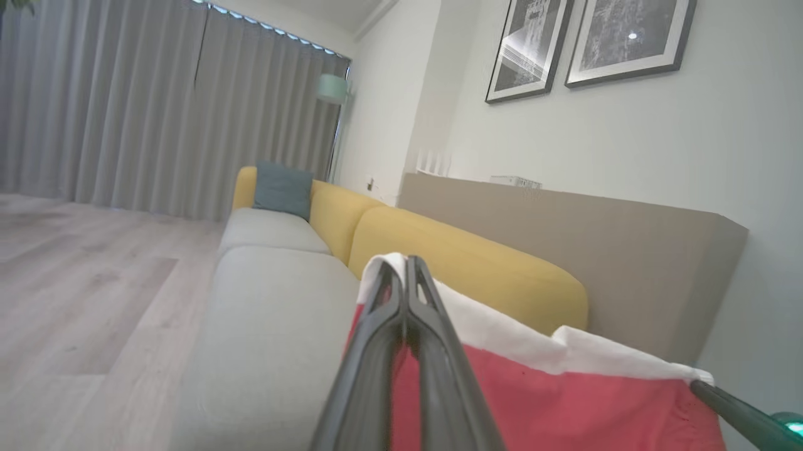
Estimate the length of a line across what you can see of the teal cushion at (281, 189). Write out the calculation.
True span ≈ 44.8 cm
Edge pixels: (256, 183), (310, 197)
Span in pixels = √((310 - 256)² + (197 - 183)²) = 56 px
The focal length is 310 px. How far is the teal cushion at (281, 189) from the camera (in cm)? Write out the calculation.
Depth = focal length × true span / span in pixels = 310 × 44.8 / 56 = 248.0 cm
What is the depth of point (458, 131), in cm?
196.6
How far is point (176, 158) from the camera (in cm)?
300.6
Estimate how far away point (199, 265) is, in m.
1.985
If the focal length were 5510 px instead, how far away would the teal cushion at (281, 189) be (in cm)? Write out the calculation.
Depth = focal length × true span / span in pixels = 5510 × 44.8 / 56 = 4408.0 cm
